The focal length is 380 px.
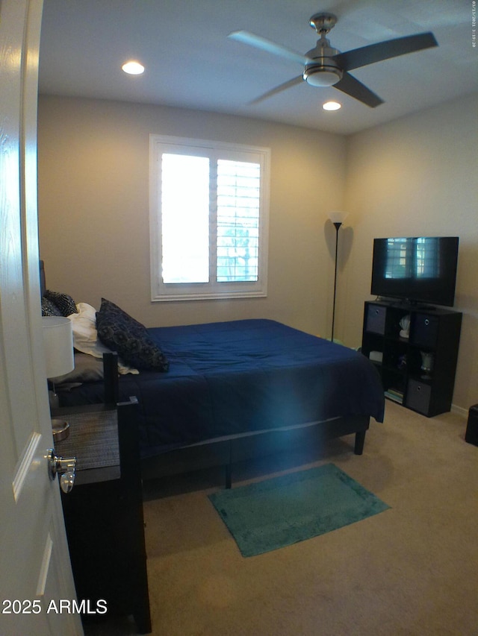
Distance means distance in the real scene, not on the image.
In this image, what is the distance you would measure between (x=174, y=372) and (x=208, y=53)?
2261 mm

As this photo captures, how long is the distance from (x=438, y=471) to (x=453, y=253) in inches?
73.3

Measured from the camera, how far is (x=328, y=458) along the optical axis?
109 inches

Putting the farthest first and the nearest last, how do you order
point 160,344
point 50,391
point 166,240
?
point 166,240 → point 160,344 → point 50,391

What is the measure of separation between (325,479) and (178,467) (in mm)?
982

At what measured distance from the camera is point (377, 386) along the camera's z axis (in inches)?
107

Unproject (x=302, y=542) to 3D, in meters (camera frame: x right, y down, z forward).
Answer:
(0.33, 1.16, 1.98)

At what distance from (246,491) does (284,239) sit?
303cm

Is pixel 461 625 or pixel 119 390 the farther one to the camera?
pixel 119 390

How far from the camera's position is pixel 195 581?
5.74 feet

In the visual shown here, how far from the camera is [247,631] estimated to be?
1.52 meters

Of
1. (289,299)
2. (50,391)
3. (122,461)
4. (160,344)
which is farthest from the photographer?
(289,299)

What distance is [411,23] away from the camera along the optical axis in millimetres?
2348

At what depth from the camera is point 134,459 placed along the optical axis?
1.41 meters

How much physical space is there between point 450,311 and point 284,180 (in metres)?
2.30

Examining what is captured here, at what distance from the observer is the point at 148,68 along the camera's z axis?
9.75ft

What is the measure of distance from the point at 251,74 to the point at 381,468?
10.4 ft

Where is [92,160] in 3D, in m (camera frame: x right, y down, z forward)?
(-1.41, -1.51, 3.66)

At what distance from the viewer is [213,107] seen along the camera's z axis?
12.7ft

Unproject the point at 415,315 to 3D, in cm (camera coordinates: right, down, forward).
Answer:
(165, -3, 357)

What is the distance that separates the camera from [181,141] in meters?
3.92

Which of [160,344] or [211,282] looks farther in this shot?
[211,282]
